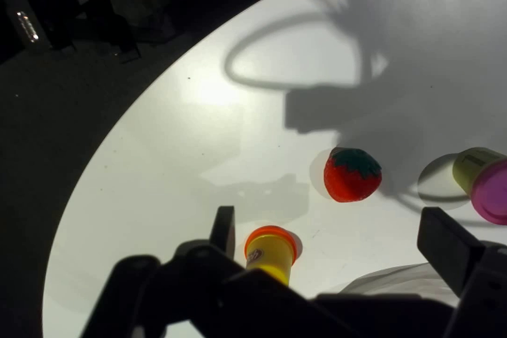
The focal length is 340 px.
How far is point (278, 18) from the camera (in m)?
0.269
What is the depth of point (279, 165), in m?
0.312
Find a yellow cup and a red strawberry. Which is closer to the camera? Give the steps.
Yellow cup: pixel (271, 248), depth ≈ 31.0 cm
Red strawberry: pixel (352, 169), depth ≈ 26.5 cm
Comparison: 26.5 < 31.0
Closer: red strawberry
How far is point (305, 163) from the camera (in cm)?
30.8
